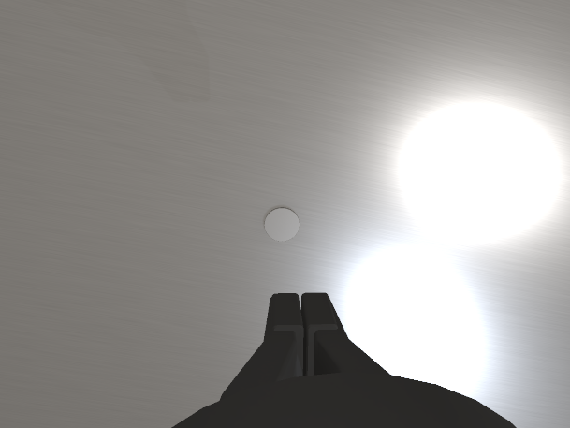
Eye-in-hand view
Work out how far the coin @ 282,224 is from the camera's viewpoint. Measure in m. 0.254
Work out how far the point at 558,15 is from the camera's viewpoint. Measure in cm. 22.5
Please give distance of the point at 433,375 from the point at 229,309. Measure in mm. 156
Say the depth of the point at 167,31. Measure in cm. 22.1
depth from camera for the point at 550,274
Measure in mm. 273
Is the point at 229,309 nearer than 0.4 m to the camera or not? Yes
